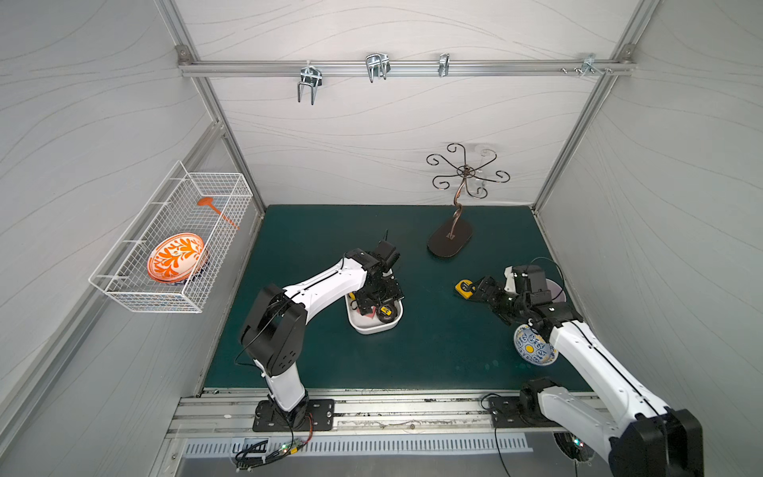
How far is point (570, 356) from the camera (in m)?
0.529
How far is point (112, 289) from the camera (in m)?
0.552
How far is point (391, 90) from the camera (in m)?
0.899
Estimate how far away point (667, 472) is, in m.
0.390
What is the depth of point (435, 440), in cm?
71.9
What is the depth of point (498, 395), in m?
0.748
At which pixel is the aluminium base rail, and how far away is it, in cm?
(197, 414), 76.1 cm
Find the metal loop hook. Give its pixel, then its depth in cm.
(378, 64), 78.2 cm
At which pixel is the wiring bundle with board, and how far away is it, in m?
(242, 462), 0.686 m
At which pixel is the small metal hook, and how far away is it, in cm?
(444, 65), 80.0 cm
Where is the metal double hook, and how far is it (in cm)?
(310, 75), 79.6 cm
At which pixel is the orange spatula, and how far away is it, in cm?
(204, 200), 79.6 cm
